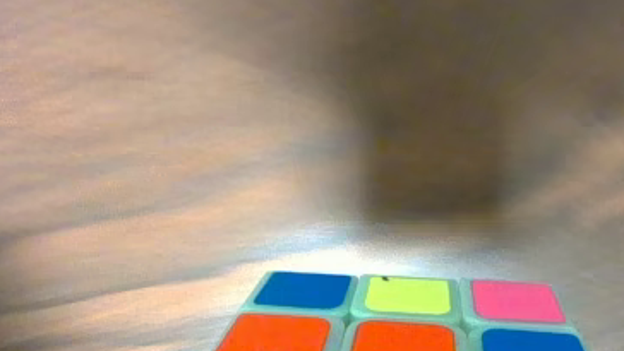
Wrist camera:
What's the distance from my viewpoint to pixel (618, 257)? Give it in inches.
6.2 in.
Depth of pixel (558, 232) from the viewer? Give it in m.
0.161 m.
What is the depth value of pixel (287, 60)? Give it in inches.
6.8 in.
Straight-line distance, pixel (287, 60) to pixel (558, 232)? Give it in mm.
98 mm.
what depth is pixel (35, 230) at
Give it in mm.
200 mm.
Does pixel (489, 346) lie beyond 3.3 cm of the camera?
Yes.
